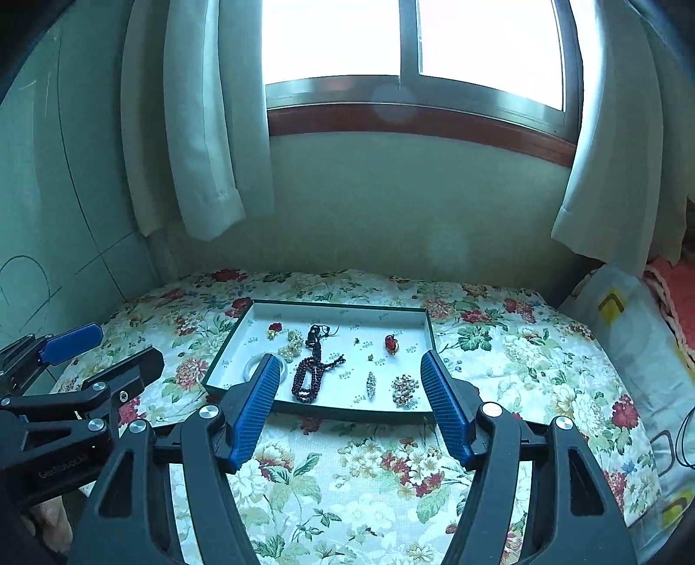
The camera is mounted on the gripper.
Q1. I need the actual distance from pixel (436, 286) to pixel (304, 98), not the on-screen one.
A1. 60.6 centimeters

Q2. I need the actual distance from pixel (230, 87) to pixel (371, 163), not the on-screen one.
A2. 37.1 centimeters

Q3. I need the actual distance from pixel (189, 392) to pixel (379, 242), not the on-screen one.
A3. 54.6 centimeters

